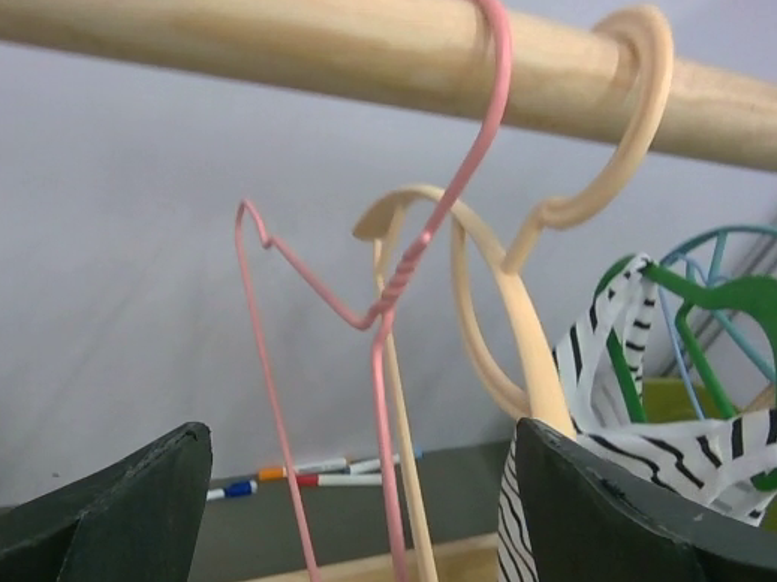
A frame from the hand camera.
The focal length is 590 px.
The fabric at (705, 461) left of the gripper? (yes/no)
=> No
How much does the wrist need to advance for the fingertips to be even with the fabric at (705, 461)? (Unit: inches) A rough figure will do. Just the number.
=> 3
